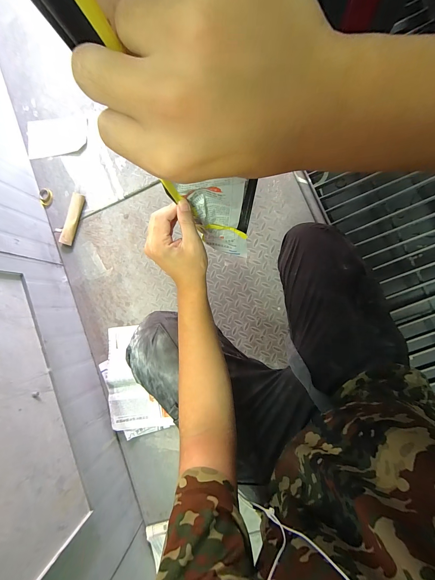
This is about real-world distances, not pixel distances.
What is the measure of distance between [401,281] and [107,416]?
1157mm

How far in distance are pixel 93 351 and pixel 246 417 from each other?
67.2cm

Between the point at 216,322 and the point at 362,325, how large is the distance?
0.463m

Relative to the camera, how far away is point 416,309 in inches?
29.45

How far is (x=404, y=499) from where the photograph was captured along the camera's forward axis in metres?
0.229

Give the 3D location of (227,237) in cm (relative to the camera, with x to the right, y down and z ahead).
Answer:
(1.9, -9.8, 46.0)

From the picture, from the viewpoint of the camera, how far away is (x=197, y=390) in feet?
1.182

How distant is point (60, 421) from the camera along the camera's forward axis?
0.617m

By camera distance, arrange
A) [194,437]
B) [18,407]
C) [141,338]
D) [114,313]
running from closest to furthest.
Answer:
[194,437], [141,338], [18,407], [114,313]

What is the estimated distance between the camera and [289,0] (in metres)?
0.095

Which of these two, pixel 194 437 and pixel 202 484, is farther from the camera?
pixel 194 437

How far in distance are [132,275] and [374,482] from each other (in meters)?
0.833

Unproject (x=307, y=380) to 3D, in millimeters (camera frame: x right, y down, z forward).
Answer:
(162, 163, 446)

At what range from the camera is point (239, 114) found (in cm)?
10.9

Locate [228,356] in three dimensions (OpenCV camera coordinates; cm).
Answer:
(2.1, 12.9, 47.5)

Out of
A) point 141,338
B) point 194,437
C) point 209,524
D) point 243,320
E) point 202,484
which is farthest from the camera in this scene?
point 243,320

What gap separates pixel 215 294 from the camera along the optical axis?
83.9 cm

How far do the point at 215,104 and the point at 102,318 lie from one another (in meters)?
0.917

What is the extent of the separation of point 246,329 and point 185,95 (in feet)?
2.465

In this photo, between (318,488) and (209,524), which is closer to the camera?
(209,524)

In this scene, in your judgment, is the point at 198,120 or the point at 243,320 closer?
the point at 198,120

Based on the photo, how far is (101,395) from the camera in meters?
0.852

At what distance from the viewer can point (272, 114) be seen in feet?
0.371
